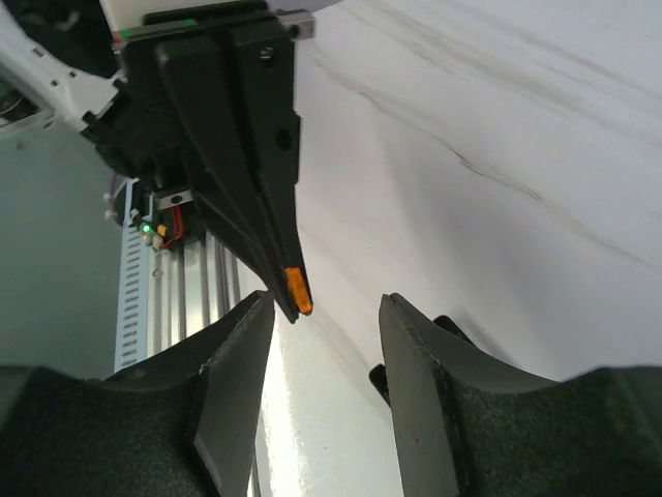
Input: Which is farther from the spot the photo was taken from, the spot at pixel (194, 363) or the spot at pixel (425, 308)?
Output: the spot at pixel (425, 308)
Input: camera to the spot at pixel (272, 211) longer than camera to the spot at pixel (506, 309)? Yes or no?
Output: no
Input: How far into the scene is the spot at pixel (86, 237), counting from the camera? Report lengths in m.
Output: 0.556m
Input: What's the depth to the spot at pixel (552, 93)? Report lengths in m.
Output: 0.457m
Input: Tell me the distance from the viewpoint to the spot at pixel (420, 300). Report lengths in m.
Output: 0.390m
